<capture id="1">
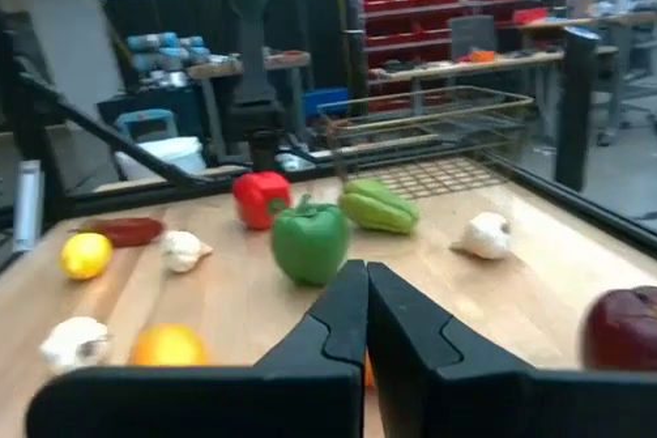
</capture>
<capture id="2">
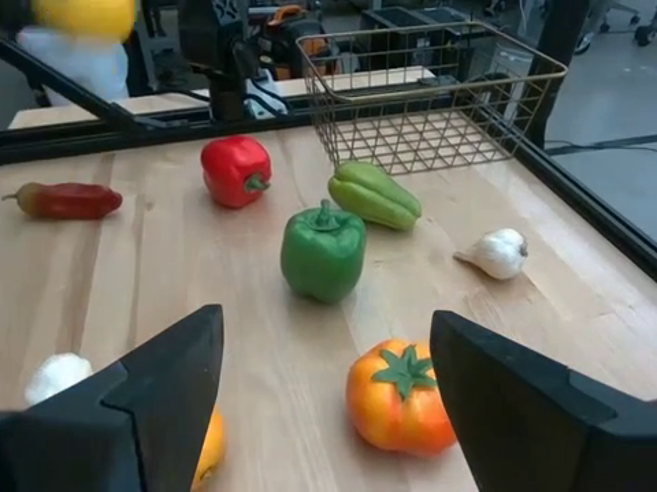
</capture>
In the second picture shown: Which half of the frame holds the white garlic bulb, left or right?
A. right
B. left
A.
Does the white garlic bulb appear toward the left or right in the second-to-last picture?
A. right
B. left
A.
